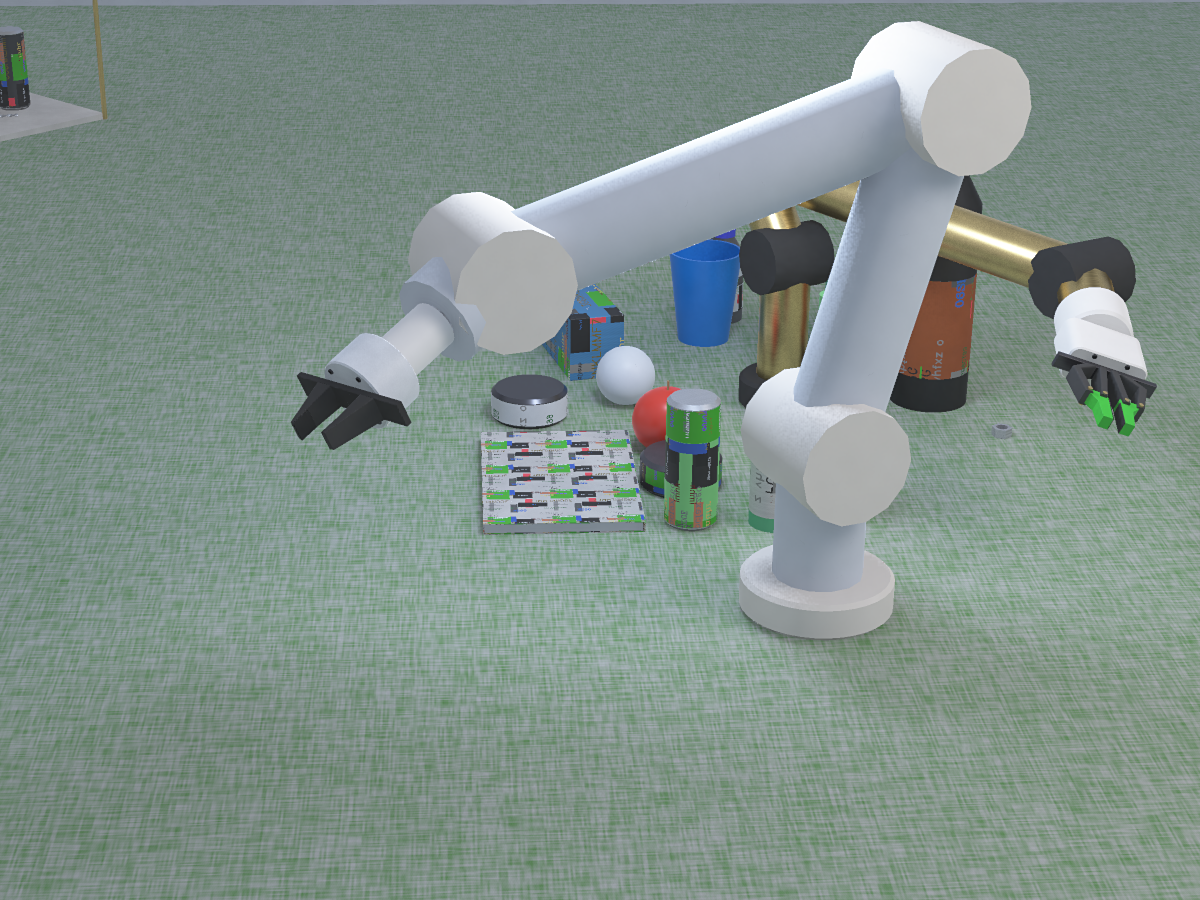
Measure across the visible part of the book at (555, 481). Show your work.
True size ~ 15.9 cm
Edge pixels: (482, 483), (637, 480)
Apparent size = sqrt((637 - 482)**2 + (483 - 480)**2) = 155 px
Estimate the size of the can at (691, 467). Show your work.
True size ~ 14.1 cm
Edge pixels: (690, 530), (694, 388)
Apparent size = sqrt((694 - 690)**2 + (530 - 388)**2) = 142 px
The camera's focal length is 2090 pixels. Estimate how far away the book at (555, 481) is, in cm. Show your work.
Depth = focal length * true size / apparent size = 2090 * 15.9 / 155 = 214.4 cm
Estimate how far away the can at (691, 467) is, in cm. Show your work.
Depth = focal length * true size / apparent size = 2090 * 14.1 / 142 = 207.5 cm
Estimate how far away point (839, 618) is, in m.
1.848
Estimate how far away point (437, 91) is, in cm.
373.9
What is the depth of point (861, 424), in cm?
179.3
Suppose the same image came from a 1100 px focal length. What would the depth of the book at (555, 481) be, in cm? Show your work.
Depth = focal length * true size / apparent size = 1100 * 15.9 / 155 = 112.8 cm
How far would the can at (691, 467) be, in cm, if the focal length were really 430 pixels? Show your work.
Depth = focal length * true size / apparent size = 430 * 14.1 / 142 = 42.7 cm
